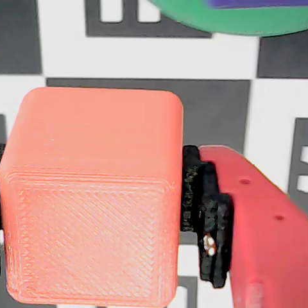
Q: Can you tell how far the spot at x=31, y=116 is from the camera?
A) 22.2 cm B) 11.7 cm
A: B
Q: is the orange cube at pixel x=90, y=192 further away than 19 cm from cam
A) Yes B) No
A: B
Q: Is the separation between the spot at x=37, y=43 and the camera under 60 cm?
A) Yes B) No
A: A
